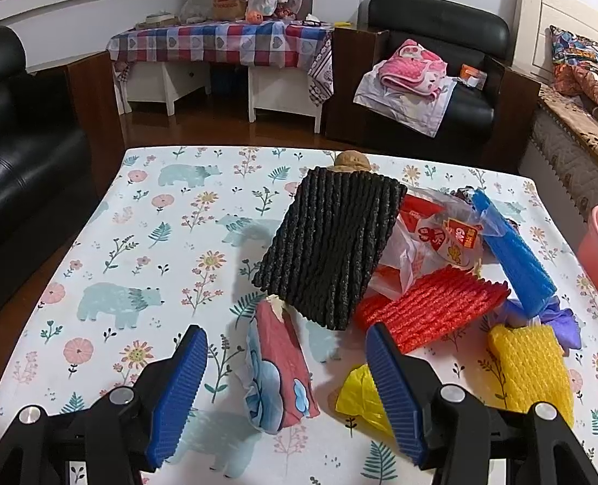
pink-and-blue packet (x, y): column 278, row 367
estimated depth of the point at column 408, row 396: 77 millimeters
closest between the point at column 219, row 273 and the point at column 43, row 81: the point at column 219, row 273
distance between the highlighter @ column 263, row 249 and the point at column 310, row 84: not in this picture
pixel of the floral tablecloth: column 162, row 259
